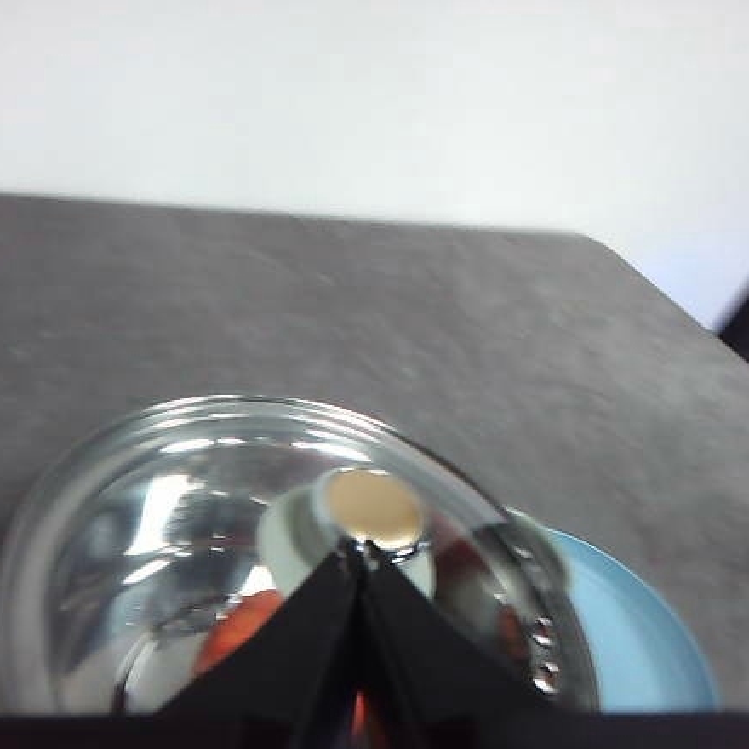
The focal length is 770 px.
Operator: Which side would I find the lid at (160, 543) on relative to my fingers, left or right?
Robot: Left.
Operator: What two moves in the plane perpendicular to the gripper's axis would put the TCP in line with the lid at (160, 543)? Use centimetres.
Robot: 9.3 centimetres left, then 11.7 centimetres down.
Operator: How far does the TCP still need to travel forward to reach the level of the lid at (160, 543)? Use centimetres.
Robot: 20.7 centimetres.
